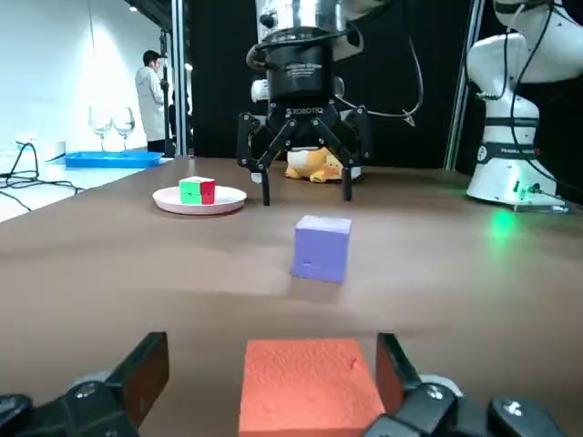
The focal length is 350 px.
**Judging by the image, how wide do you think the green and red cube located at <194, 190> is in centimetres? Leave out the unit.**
6.7

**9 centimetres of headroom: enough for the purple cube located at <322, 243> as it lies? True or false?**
True

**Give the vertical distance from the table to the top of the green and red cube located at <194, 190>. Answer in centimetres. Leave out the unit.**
5.6

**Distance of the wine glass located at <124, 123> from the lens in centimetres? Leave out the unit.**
131.9

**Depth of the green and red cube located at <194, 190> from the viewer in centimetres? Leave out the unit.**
66.9

